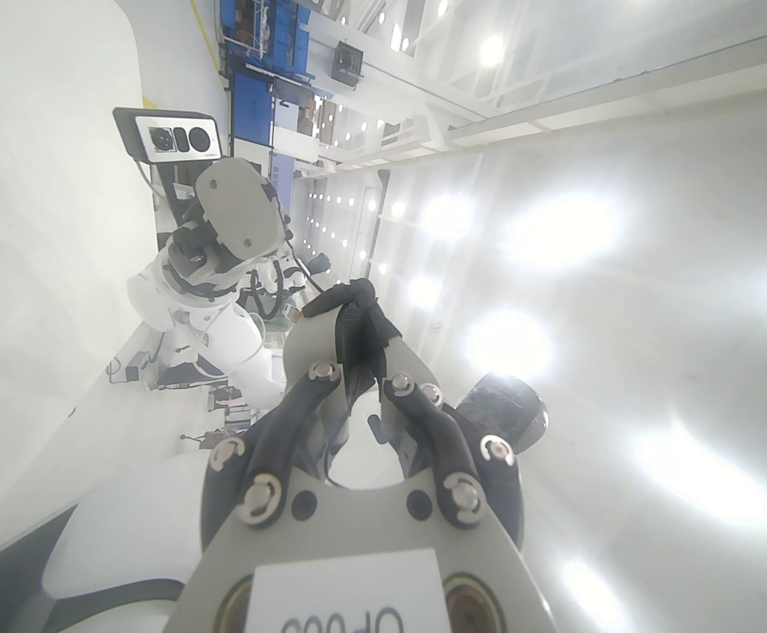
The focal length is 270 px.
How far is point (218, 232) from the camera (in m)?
0.175
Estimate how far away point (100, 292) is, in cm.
46.5
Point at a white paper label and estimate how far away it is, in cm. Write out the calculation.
Position in the image: (343, 590)
Edges: (250, 590), (443, 590)
Apparent span = 443 − 250 = 193 px
True span ≈ 3.5 cm
Depth = focal length × true span ÷ apparent span = 270 × 3.5 ÷ 193 = 4.9 cm
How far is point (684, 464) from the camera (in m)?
3.015
